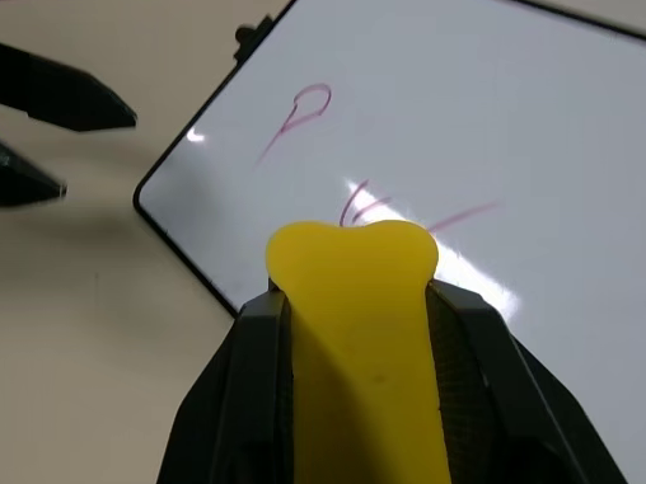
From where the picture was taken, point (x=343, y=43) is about 0.308 metres away.
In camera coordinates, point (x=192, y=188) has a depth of 0.320 metres.
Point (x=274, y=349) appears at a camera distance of 0.074 metres.
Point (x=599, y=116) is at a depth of 0.244 metres.
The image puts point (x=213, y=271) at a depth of 0.292 metres.
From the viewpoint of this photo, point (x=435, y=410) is 0.089 metres away.
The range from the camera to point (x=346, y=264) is 0.105 metres.
